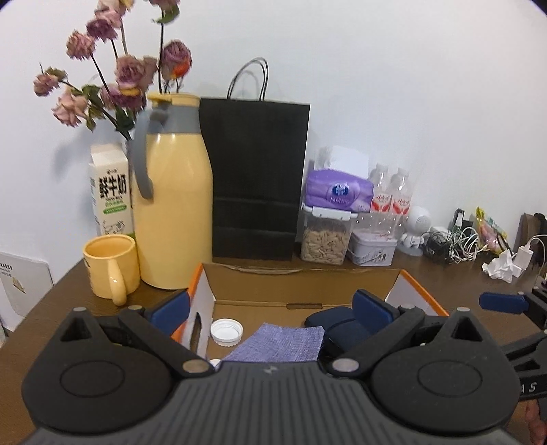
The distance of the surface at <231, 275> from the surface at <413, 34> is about 778 mm.
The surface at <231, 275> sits 362 mm from the camera.
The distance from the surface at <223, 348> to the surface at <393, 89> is 685 mm.
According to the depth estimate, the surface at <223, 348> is 292 mm from the camera.
